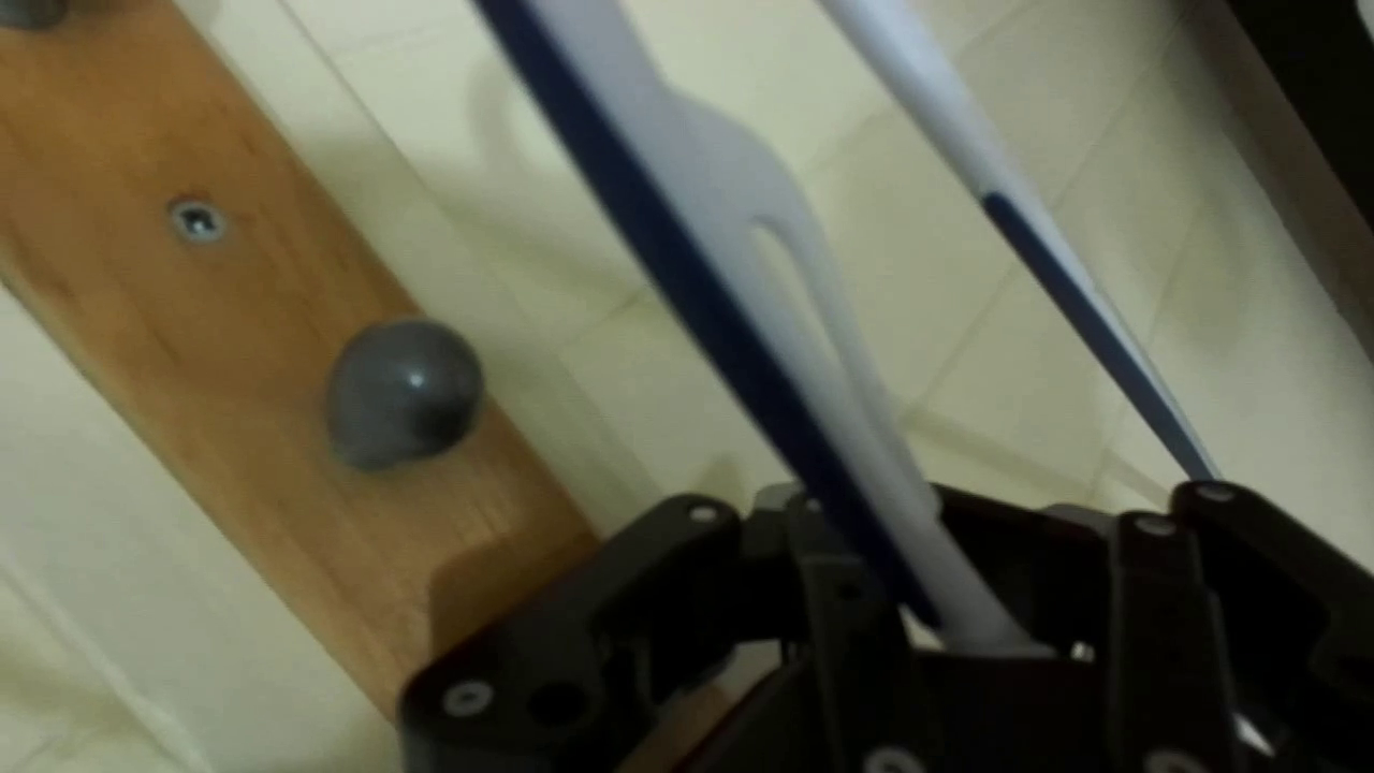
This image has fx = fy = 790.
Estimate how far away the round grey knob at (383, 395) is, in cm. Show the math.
Actual size ≈ 2.1 cm
Edges: (327, 407), (482, 376)
Size in the image = sqrt((482 - 327)^2 + (407 - 376)^2) = 158 px
Depth = focal length * actual size / size in the image = 790 * 2.1 / 158 = 10.5 cm
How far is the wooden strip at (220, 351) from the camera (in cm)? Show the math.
Actual size ≈ 4.4 cm
Edges: (131, 424), (360, 238)
Size in the image = sqrt((360 - 131)^2 + (424 - 238)^2) = 295 px
Depth = focal length * actual size / size in the image = 790 * 4.4 / 295 = 11.8 cm
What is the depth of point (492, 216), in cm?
20.1
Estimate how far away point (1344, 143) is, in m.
0.556
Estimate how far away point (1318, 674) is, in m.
0.090
